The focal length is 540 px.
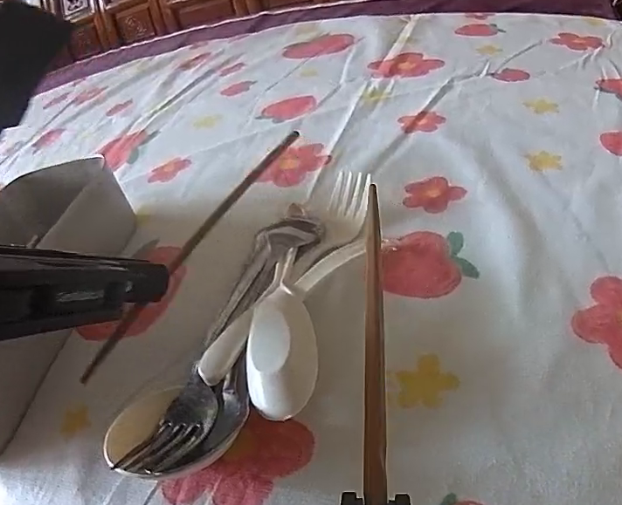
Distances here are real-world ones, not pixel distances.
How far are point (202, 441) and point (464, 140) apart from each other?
0.853 ft

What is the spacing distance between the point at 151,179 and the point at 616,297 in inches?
13.48

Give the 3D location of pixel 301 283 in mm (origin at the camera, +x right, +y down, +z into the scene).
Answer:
(-5, 15, 267)

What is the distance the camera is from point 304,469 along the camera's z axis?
19.3 cm

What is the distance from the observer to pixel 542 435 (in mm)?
178

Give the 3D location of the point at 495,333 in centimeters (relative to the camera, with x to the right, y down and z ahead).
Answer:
(7.9, 3.3, 22.0)

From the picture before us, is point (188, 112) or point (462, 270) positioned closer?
point (462, 270)

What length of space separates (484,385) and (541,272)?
0.238 ft

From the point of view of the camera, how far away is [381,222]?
0.30m

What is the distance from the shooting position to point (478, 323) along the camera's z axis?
227mm

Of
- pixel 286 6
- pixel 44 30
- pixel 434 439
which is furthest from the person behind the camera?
pixel 286 6

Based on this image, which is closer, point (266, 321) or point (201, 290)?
point (266, 321)

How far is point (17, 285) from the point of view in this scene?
135 mm

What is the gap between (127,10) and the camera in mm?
1441

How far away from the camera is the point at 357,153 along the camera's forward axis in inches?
14.31

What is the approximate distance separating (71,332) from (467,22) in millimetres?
508

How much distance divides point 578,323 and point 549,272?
0.112 feet

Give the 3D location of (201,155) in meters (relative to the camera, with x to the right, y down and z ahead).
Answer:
(-0.088, -0.080, 0.424)

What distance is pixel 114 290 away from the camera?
0.539ft

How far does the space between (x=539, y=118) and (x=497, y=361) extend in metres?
0.22

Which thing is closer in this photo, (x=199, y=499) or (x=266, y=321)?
(x=199, y=499)

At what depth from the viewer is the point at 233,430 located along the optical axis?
0.625 feet

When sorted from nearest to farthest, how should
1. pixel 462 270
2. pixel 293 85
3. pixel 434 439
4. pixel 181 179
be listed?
pixel 434 439 → pixel 462 270 → pixel 181 179 → pixel 293 85
